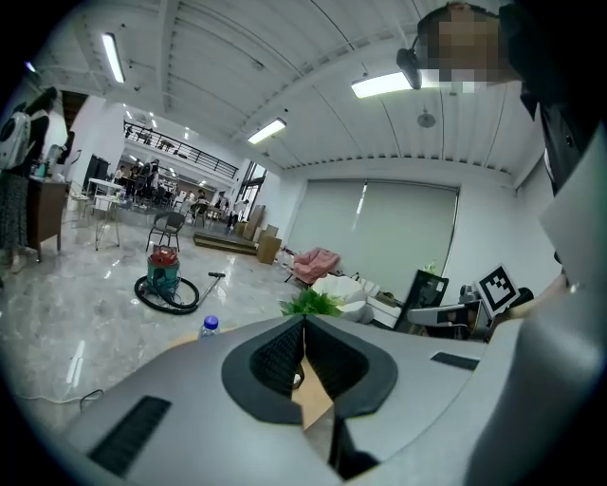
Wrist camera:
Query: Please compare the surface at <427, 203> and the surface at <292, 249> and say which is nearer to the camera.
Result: surface at <427, 203>
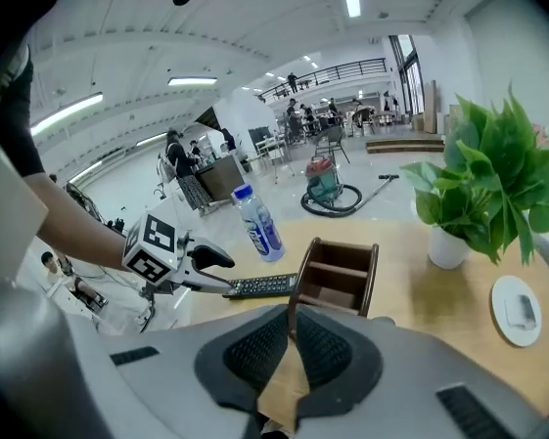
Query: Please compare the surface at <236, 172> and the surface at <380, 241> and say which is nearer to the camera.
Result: surface at <380, 241>
